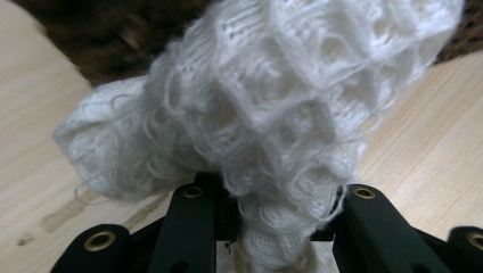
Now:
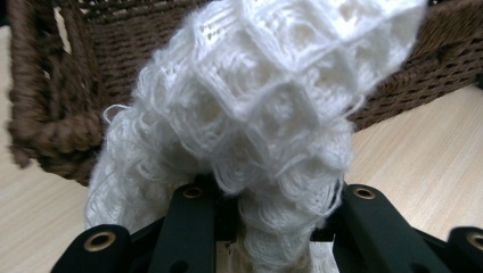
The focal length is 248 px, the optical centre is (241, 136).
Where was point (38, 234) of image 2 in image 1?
[13, 164]
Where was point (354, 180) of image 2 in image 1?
[432, 125]
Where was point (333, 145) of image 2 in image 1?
moved
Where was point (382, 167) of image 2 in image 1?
[467, 113]
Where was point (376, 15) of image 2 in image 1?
moved
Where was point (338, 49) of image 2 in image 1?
moved
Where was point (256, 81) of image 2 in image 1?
moved
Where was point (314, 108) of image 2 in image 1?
moved
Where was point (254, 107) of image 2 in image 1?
moved
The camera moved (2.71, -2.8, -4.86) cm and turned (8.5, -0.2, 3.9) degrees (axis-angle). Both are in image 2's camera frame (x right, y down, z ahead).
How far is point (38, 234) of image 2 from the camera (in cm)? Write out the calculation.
In image 1: (13, 164)
Lens distortion: small
With the camera's turn undone = (13, 164) rotated by (-8.5, 0.2, -3.9) degrees = (11, 218)
Shift in x = 11 − 38 = -27 px
Pixels from centre = 11 − 241 = -230 px
Depth = (focal length × move right − pixels from centre × move ahead) ÷ shift = (248 × 2.71 − (-230) × (-4.86)) ÷ (-27) = (672.08 − 1117.8) ÷ (-27) = -445.72 ÷ (-27) = 16.5 cm
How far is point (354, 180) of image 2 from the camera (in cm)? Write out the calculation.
In image 1: (432, 125)
Lens distortion: small
With the camera's turn undone = (432, 125) rotated by (-8.5, 0.2, -3.9) degrees = (434, 149)
Shift in x = 434 − 354 = 80 px
Pixels from centre = 434 − 241 = 193 px
Depth = (focal length × move right − pixels from centre × move ahead) ÷ shift = (248 × 2.71 − 193 × (-4.86)) ÷ 80 = (672.08 − (-937.98)) ÷ 80 = 1610.06 ÷ 80 = 20.1 cm
